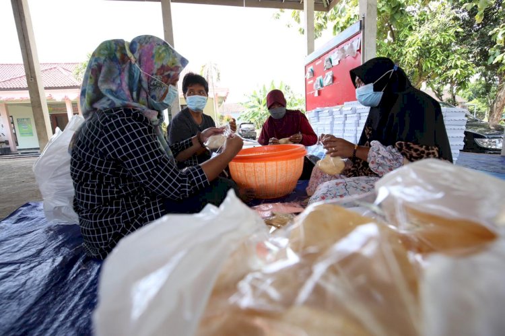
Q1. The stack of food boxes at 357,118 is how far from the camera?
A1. 8.6 ft

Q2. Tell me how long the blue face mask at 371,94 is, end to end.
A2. 0.7 ft

